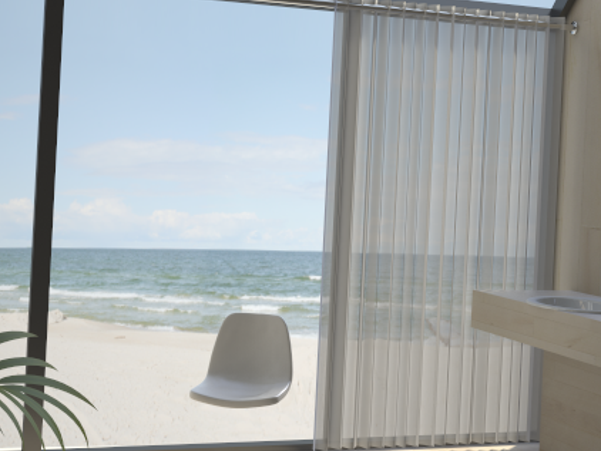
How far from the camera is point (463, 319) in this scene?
19.6ft

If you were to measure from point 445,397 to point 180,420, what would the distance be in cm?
1047

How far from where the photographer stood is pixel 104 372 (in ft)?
52.1

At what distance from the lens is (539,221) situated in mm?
6067

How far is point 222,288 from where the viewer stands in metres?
16.0

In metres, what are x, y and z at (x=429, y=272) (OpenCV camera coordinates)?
(0.61, 0.22, 5.94)

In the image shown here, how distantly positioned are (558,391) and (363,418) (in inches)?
36.4

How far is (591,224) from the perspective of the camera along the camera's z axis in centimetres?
592

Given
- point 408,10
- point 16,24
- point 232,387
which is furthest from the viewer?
point 16,24

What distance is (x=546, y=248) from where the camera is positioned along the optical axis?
6117mm

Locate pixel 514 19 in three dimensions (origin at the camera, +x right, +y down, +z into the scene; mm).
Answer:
(1028, -990, 5965)

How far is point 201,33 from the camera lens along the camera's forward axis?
1581 cm

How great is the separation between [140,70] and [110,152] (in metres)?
1.09

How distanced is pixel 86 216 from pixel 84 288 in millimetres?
878

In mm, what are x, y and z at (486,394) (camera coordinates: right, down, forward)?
(886, 805, 6027)

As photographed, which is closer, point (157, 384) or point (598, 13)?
point (598, 13)

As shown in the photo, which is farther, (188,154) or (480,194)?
(188,154)

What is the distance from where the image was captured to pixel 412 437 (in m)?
5.95

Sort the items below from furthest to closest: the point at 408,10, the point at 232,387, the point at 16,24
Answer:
the point at 16,24 > the point at 408,10 > the point at 232,387

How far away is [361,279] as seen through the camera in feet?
19.0

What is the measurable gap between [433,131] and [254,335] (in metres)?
1.31

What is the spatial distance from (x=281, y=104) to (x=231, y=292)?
246 cm

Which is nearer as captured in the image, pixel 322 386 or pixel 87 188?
pixel 322 386
